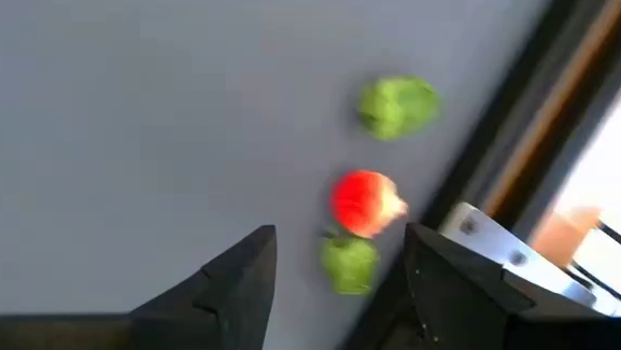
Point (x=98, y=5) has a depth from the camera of 12.1 cm.
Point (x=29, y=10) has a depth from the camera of 11.4 cm.
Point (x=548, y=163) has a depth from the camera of 20.9 cm.
